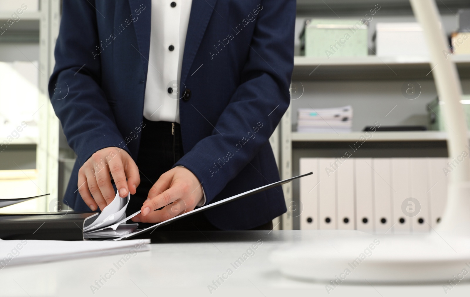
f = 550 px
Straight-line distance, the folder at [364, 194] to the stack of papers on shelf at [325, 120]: 0.35 metres.
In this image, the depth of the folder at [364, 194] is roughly 2.21 metres.
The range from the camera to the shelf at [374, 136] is 2.26 metres.
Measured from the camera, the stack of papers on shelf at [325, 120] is 2.31 metres away.
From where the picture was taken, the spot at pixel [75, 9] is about 1.51 metres away.
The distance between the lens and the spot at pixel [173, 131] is 1.46 metres.
